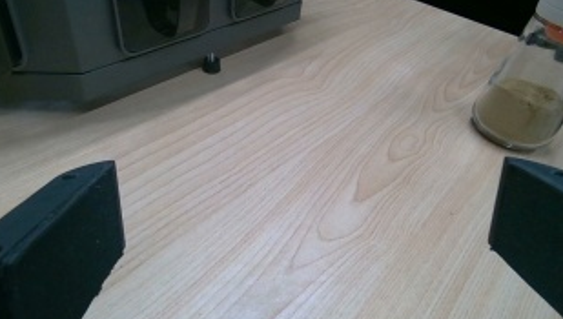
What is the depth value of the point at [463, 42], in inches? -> 20.0 inches
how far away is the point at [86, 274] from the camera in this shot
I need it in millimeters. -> 76 millimeters
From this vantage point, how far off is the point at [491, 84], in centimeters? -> 32.3 centimeters
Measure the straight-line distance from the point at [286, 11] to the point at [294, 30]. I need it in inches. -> 1.9 inches
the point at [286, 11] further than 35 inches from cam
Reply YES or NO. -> NO
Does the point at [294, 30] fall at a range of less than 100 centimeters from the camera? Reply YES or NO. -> YES
